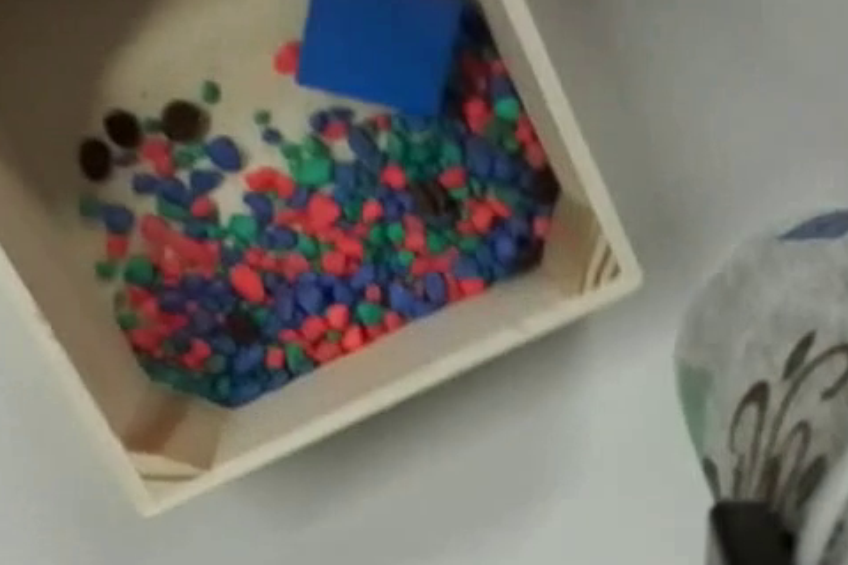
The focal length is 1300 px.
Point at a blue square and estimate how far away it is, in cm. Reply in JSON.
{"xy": [379, 39], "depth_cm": 32.1}
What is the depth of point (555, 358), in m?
0.374
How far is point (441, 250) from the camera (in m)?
0.352
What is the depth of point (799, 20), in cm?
35.6
